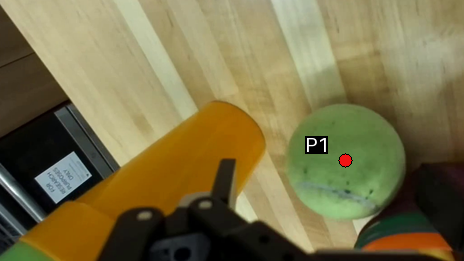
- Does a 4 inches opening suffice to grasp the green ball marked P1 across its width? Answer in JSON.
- {"answer": true}
